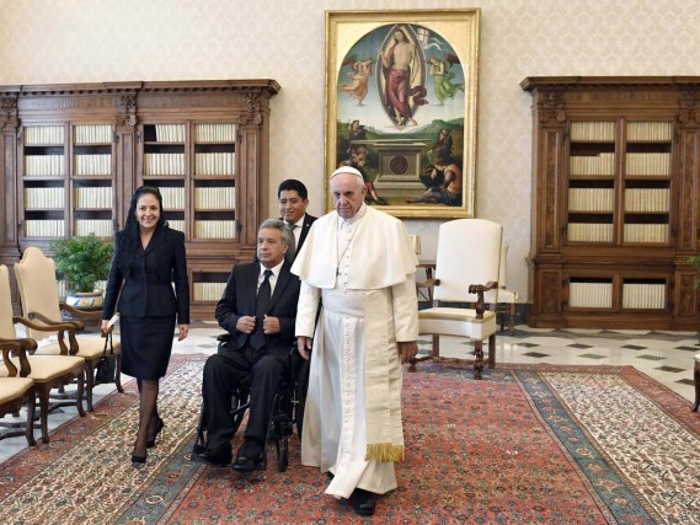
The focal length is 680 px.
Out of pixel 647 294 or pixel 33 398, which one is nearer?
pixel 33 398

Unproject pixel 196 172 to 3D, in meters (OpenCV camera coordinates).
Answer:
(-2.01, -1.17, 8.92)

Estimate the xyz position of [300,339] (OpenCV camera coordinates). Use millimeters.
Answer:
(-247, 390, 3437)

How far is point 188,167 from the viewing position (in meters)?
8.87

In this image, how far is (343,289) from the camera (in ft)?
10.7

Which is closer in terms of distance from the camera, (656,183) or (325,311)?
(325,311)

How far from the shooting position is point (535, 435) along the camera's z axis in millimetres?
4217

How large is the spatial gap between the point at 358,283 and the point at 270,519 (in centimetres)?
112

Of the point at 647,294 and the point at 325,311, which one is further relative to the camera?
the point at 647,294

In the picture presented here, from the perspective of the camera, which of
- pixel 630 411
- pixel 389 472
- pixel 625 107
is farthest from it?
pixel 625 107

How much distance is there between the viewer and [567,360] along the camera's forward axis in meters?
6.60

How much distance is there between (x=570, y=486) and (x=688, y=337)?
5.47 meters

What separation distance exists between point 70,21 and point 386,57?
14.2 ft

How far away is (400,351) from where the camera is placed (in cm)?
328

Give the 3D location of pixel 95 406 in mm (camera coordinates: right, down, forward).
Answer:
(-1794, 1014, 4821)

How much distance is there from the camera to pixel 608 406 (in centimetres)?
492

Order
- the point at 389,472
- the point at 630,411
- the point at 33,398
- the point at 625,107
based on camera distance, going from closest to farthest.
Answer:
the point at 389,472, the point at 33,398, the point at 630,411, the point at 625,107

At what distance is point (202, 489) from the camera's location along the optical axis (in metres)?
3.32

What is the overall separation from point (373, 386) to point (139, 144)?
6721 millimetres

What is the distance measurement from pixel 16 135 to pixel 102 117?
3.99ft

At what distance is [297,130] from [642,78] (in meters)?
4.38

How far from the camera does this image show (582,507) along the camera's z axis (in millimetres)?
3132

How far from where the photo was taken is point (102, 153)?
9125mm
